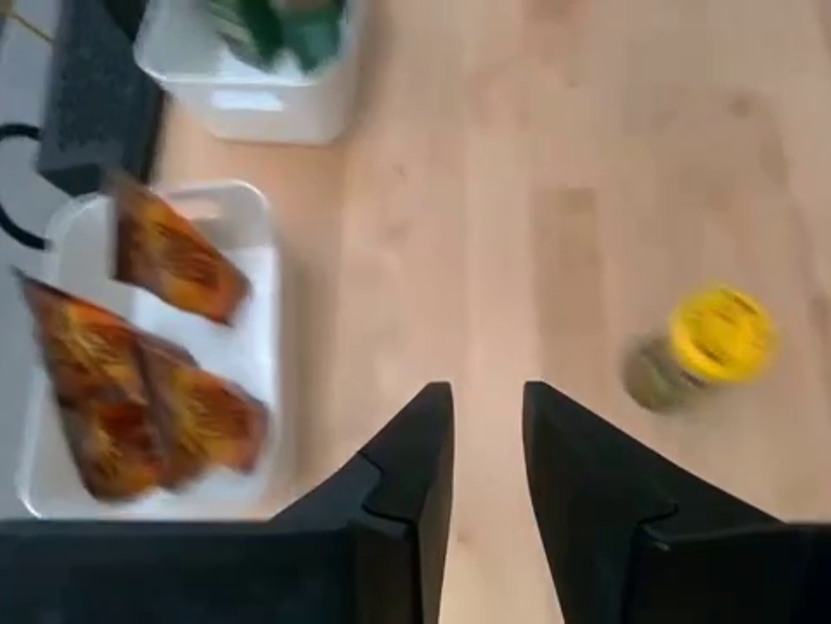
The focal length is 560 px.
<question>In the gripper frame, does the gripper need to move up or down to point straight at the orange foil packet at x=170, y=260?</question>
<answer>down</answer>
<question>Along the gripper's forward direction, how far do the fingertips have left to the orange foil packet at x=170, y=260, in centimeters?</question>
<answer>23.4 cm</answer>
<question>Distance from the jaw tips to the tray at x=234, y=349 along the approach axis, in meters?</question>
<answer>0.270 m</answer>
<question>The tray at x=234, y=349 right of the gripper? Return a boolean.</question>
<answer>false</answer>
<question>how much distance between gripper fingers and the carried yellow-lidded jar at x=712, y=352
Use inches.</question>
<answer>7.9 in</answer>
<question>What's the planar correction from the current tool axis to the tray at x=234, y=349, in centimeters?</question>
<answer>15.3 cm left, 10.1 cm down</answer>
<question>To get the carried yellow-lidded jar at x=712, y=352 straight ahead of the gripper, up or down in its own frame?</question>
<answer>down</answer>
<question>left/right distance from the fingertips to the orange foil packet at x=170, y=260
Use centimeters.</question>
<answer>17.1 cm left</answer>
